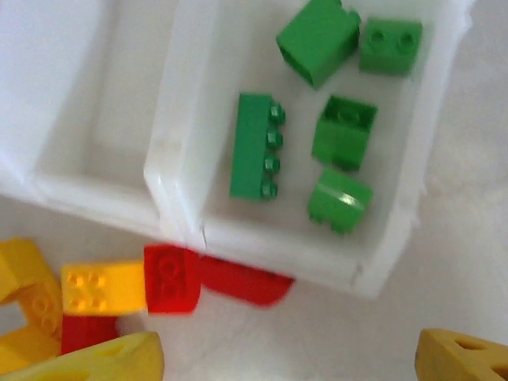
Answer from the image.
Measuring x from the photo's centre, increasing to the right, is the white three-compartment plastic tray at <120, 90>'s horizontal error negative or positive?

negative

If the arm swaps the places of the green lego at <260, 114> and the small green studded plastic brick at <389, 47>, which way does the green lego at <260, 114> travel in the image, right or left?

right

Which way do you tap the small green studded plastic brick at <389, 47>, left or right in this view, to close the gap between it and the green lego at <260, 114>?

left

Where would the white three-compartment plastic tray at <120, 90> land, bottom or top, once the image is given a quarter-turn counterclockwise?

bottom

